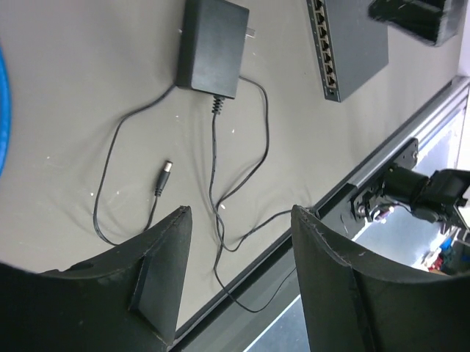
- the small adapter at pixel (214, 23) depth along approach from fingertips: 14.9 cm.
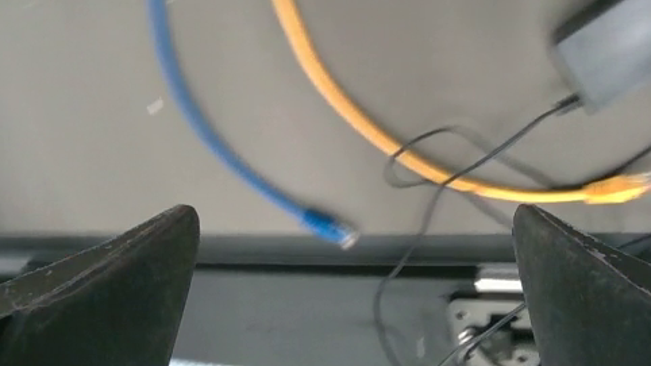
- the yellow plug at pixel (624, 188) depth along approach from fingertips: 9.6 cm.
